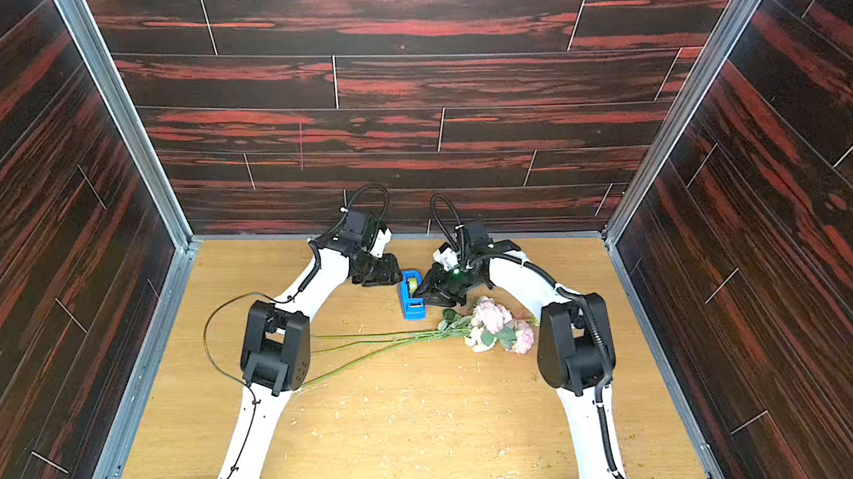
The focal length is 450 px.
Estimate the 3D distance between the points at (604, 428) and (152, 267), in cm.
104.3
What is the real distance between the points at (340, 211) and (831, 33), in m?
0.800
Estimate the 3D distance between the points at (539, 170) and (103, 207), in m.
0.965
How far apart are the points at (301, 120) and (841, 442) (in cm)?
106.1
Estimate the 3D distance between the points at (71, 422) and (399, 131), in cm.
85.9
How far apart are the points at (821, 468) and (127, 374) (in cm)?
126.7
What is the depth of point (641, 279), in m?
1.123
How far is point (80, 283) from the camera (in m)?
0.835
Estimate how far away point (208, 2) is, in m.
0.793
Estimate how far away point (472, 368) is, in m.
0.977
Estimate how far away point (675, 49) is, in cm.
87.0
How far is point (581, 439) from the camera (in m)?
0.653
